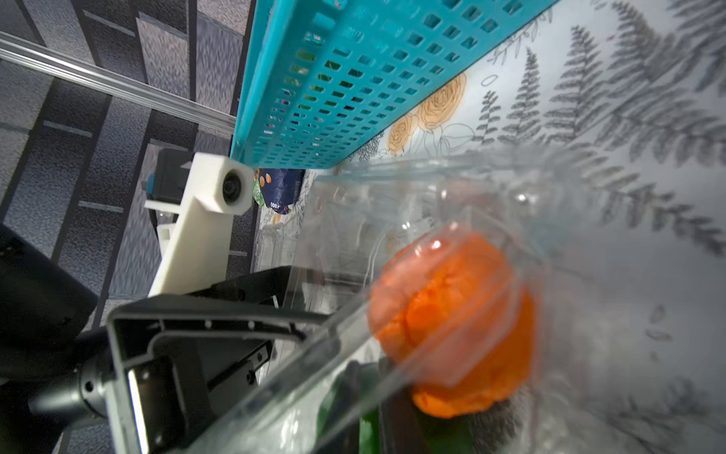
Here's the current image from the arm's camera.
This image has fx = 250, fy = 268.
[request] Estimate the camera's range to the teal basket at 349,60. Report lengths in centimeters. Just the number.
[reply] 12.9
[request] Estimate the vertical offset, in the gripper's own frame, from the end-effector axis to the teal basket at 349,60. Report lengths in centimeters. Just the number. Count down as positive.
[reply] -10.1
[request] What lateral offset do the fingertips have to make up to be aligned with the teal basket at 349,60? Report lengths in centimeters. Just the number. Count left as positive.
[reply] 1.0
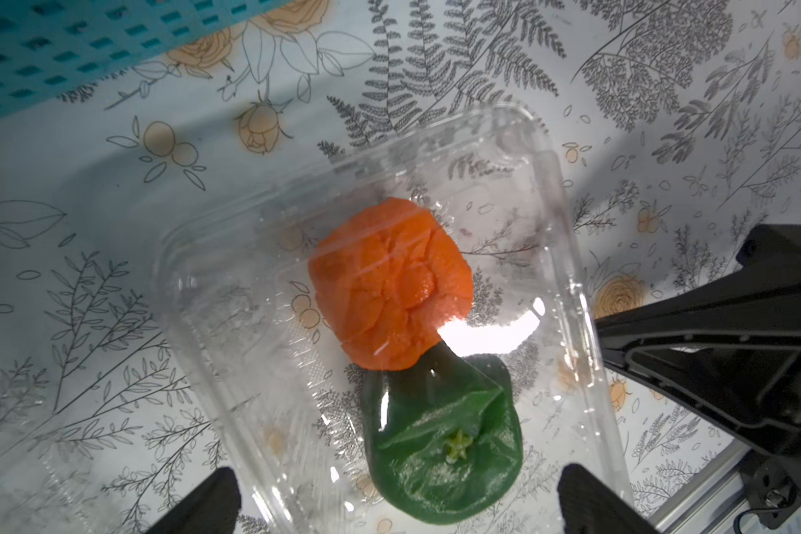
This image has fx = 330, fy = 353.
[request] Estimate the camera's range to the container at 273,372. Report lengths in centimeters. Just the number.
[reply] 15.8
[request] What lateral offset do the fingertips have to make up to be aligned with the container at 273,372? Report lengths in centimeters. Just the number. Use signs: + is left.
[reply] 5.8
